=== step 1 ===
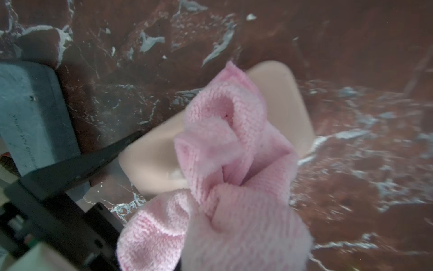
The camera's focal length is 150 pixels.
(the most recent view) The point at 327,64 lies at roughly 109 mm from the camera.
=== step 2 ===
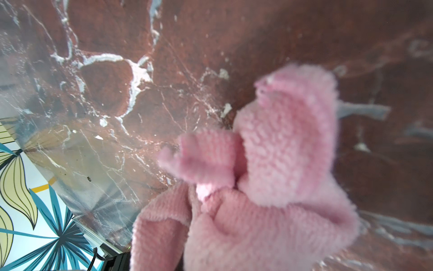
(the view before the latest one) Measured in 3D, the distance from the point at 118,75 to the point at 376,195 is 261 mm.
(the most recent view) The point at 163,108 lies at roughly 91 mm from the camera.
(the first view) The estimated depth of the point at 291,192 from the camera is 153 mm.
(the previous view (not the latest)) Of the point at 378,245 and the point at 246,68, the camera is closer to the point at 246,68.
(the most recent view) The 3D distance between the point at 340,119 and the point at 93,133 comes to 194 mm.
